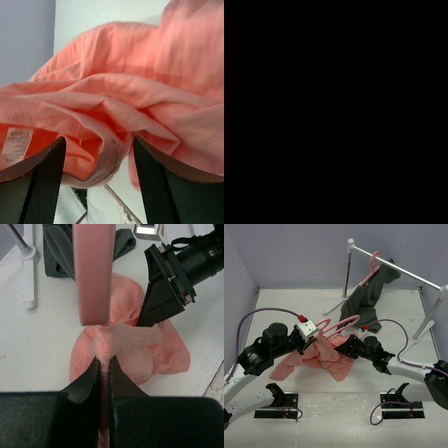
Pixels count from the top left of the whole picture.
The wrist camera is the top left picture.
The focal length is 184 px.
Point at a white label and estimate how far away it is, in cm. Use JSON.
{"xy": [16, 144], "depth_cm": 15.4}
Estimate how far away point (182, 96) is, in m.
0.14
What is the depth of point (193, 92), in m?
0.14
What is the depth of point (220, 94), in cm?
13.3
